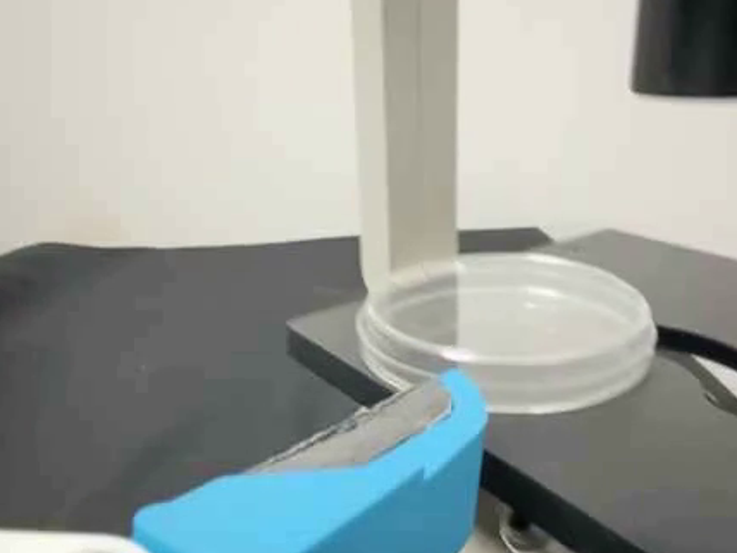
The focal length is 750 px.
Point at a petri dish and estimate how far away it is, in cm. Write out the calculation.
Position in the image: (553, 335)
Endpoints: (359, 333), (656, 333)
Size in the image = 656 − 359 = 297 px
Real size ≈ 9.1 cm
Distance = focal length × real size / size in the image = 750 × 9.1 / 297 = 23.0 cm
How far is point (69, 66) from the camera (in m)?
0.976
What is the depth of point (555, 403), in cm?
20.5
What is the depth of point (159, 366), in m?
0.691
